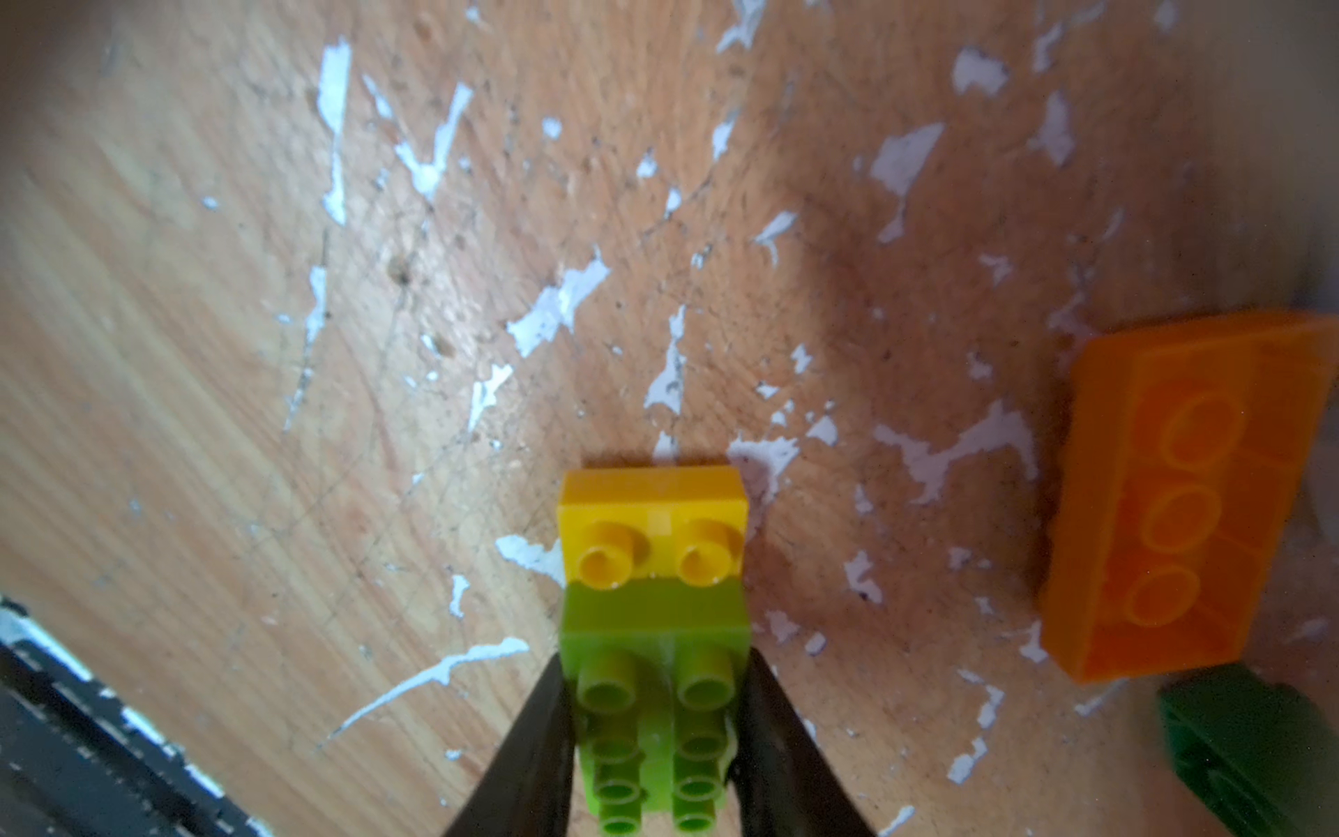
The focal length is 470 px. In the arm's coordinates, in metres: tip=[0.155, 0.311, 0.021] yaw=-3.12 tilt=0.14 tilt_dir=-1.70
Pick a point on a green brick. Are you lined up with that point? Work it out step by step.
Green brick: pixel (653, 640)
Where the gripper would land: (658, 674)
Gap right in the image ~ -0.002 m
Gap up in the image ~ 0.020 m
Image right, in the arm's axes = (cos(yaw), sin(yaw)) = (cos(-3.12), sin(-3.12)) = (-1.000, -0.022)
Image up, in the arm's axes = (-sin(yaw), cos(yaw)) = (0.022, -1.000)
Move = gap right * image right + gap up * image up = -0.002 * (-1.000, -0.022) + 0.020 * (0.022, -1.000) = (0.002, -0.020) m
Goal = tip + move = (0.155, 0.311) + (0.002, -0.020) = (0.157, 0.291) m
Distance to move = sqrt(0.002**2 + (-0.020)**2) = 0.02010 m
Lined up (within 0.02 m)? 0.02010 >= 0.02, so no
